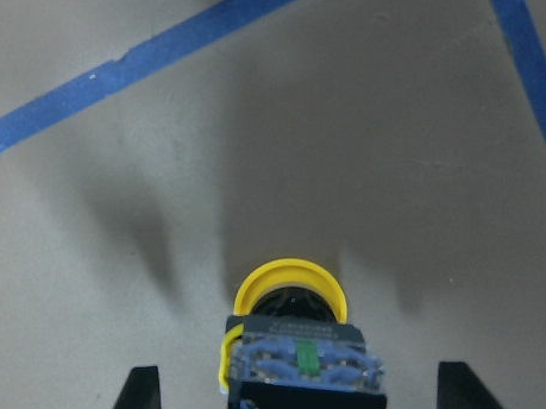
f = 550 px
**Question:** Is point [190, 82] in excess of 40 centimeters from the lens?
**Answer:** No.

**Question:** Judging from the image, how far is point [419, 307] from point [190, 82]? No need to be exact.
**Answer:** Straight line: 11 centimeters.

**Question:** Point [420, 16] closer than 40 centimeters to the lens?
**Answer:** Yes.

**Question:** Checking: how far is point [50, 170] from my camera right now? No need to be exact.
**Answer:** The depth is 18 centimeters.

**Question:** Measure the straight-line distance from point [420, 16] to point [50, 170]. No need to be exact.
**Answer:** Just about 13 centimeters.

